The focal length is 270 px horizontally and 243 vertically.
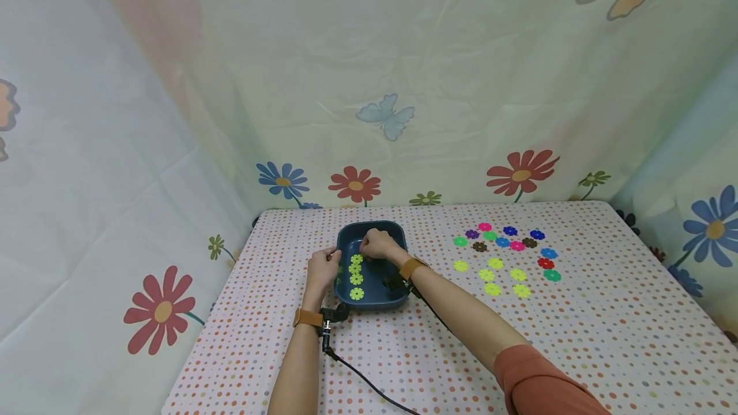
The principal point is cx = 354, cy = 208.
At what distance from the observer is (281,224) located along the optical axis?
0.86 metres

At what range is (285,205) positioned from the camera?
0.90 meters

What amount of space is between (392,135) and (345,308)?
43.6cm

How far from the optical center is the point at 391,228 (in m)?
0.71

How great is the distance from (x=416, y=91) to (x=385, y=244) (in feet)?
1.15

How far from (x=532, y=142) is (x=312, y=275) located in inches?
23.33

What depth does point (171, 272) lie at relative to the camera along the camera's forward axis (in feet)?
1.84

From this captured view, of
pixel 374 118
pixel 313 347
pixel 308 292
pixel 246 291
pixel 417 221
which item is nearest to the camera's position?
pixel 313 347

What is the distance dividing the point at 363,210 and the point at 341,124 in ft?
1.05

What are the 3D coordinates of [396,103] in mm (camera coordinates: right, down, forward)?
(88, -244, 572)

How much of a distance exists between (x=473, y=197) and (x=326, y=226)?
437 millimetres

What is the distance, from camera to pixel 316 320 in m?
0.50

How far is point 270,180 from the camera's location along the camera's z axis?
2.637ft

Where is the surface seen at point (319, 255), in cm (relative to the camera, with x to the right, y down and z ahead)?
(-7.5, 11.5, 59.7)

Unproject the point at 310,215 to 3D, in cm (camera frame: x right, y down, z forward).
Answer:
(-14.0, 2.5, 87.4)

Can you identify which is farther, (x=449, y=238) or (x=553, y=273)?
(x=449, y=238)

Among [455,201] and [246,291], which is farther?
[455,201]

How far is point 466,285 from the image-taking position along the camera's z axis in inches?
23.99

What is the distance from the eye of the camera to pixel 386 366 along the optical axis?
0.52 metres

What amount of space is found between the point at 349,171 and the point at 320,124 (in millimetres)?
169

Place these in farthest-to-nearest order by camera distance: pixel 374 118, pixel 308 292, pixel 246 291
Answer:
pixel 246 291
pixel 374 118
pixel 308 292

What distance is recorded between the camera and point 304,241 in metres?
0.79

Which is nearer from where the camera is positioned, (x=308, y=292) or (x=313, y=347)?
(x=313, y=347)
